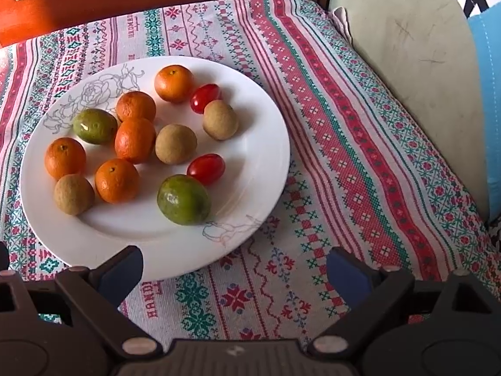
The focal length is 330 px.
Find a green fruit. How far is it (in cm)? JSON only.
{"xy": [182, 197], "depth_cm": 18.3}
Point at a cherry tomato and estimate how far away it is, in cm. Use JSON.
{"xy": [206, 169], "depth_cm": 20.8}
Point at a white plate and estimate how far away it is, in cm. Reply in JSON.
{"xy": [257, 155], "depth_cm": 22.6}
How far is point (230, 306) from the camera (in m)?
0.177
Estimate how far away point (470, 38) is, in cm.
17.2
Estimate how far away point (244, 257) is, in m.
0.195
